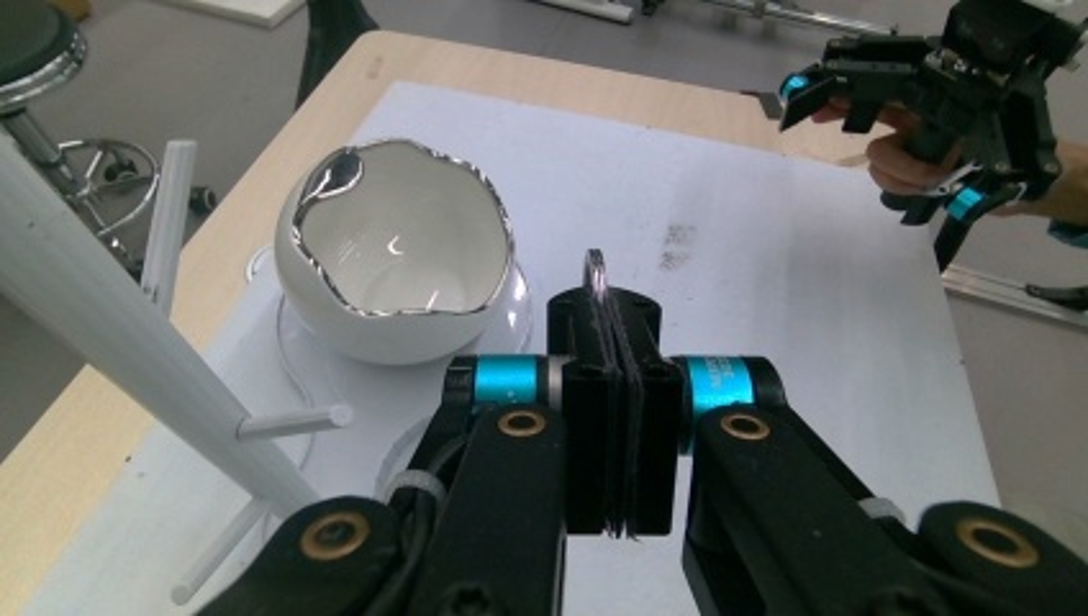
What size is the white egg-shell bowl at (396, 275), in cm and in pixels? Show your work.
Real span: about 13.2 cm
Edge pixels: (277, 272), (512, 233)
Span in pixels = sqrt((512 - 277)^2 + (272 - 233)^2) = 238 px
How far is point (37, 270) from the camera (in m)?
0.114
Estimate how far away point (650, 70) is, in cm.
168.9
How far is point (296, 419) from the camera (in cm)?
17.2
